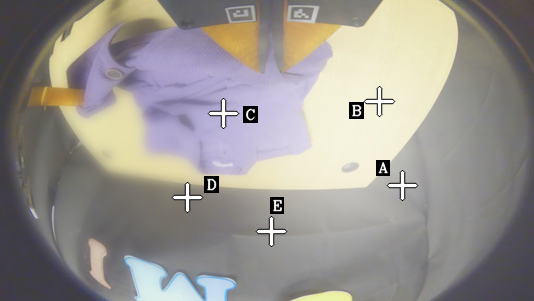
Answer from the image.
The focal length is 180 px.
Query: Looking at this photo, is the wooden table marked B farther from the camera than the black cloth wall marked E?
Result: No
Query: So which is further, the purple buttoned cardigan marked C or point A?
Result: Point A
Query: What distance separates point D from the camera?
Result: 55.6 cm
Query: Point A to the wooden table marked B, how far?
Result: 69.2 cm
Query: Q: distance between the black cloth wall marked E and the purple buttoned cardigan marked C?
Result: 44.8 cm
